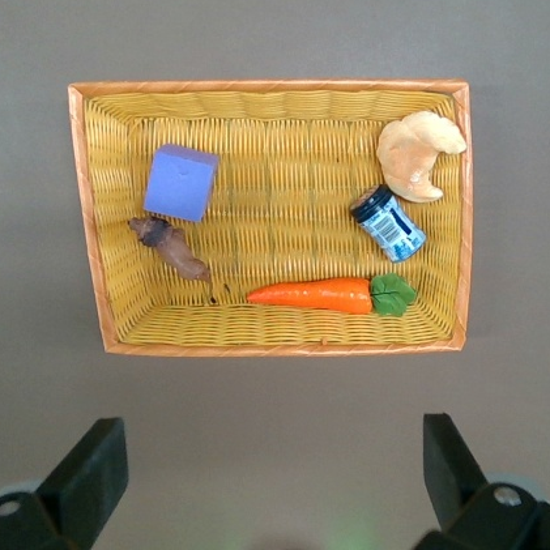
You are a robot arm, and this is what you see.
Compute the x-y correction (tool frame, no approach) needed to point the gripper at the purple block.
Left: 4.5 in and up: 2.9 in
The brown basket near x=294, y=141: does the gripper go up or down in its camera picture to point straight at it?
Up
Looking down the gripper's axis, how far ahead of the tips is the brown basket?
About 16.2 in
